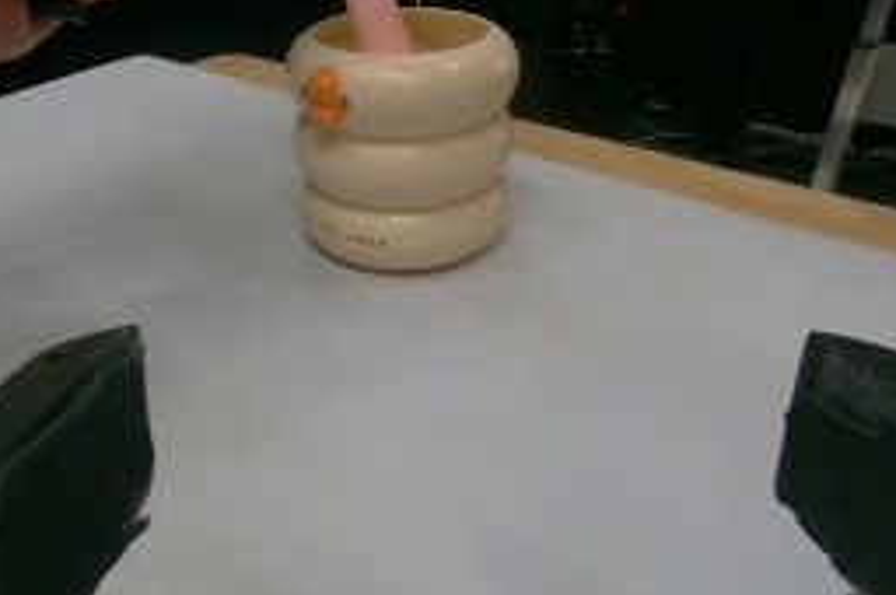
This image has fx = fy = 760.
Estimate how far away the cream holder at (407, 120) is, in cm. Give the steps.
True size ≈ 9.5 cm
Edges: (295, 138), (512, 138)
Size in the image = 512 - 295 = 217 px
Depth = focal length × true size / size in the image = 760 × 9.5 / 217 = 33.3 cm
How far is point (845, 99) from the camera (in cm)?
147.1
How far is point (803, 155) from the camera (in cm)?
182.9
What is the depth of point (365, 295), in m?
0.339
